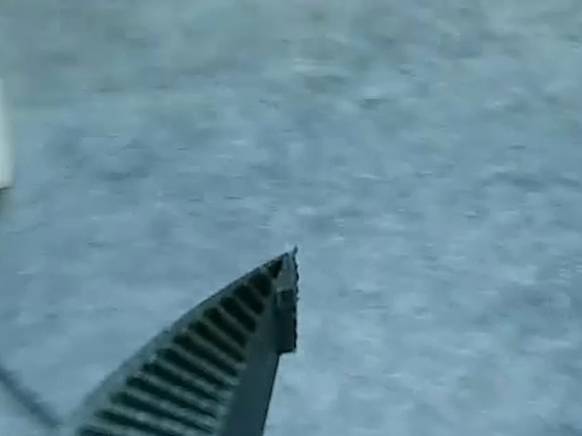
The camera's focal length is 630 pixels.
Q: Give me the range from the camera to the spot at pixel (x=279, y=3).
A: Close to 23.4cm.
Q: Tell me how far into the scene the spot at pixel (x=250, y=47) sits, measured from the camera.
A: 23.8cm, roughly.
Q: If I drew a straight line from the spot at pixel (x=250, y=47) to the spot at pixel (x=185, y=81), how long would it be?
A: That's roughly 3.0cm.
Q: What's the depth of the spot at pixel (x=334, y=324) in this frame?
A: Depth: 22.4cm.
Q: what's the gap in depth from the spot at pixel (x=579, y=88) to the spot at pixel (x=231, y=182)
A: It's 4.1cm deeper.
Q: Measure how far the spot at pixel (x=231, y=182) and the spot at pixel (x=334, y=324) are from each other.
A: roughly 6.6cm
Q: In this picture, how far from the camera is the spot at pixel (x=507, y=328)?
A: About 20.5cm from the camera.
